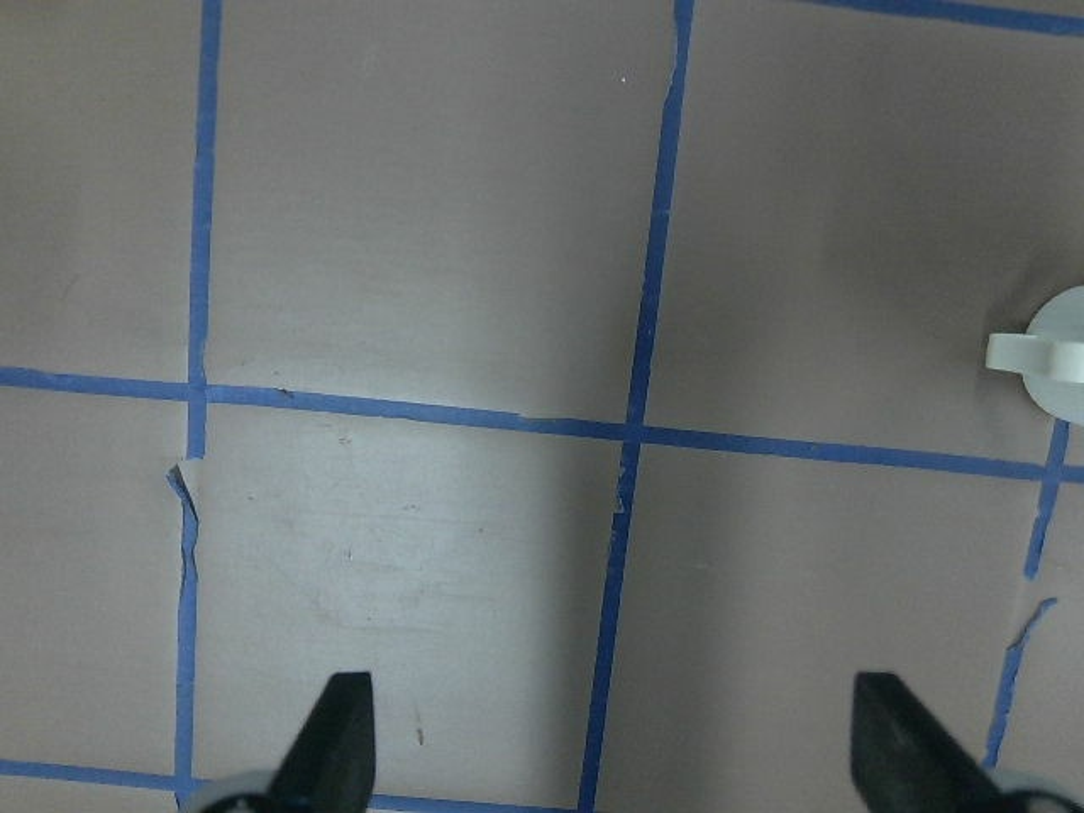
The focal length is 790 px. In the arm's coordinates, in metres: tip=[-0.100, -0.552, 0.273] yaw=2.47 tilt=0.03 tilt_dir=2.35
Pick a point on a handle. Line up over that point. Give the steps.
Handle: at (1025, 354)
Going straight down, the gripper lands at: (560, 456)
Error right in the image: about 0.224 m
Error up in the image: about 0.053 m
Image right, in the arm's axes = (cos(yaw), sin(yaw)) = (cos(2.47), sin(2.47)) = (-0.783, 0.622)
Image up, in the arm's axes = (-sin(yaw), cos(yaw)) = (-0.622, -0.783)
Move = error right * image right + error up * image up = 0.224 * (-0.783, 0.622) + 0.053 * (-0.622, -0.783) = (-0.208, 0.098) m
Goal = tip + move = (-0.100, -0.552) + (-0.208, 0.098) = (-0.308, -0.454) m
Length of the move = sqrt((-0.208)^2 + 0.098^2) = 0.230 m
Lined up before moving (within 0.02 m)? 0.230 >= 0.02, so no
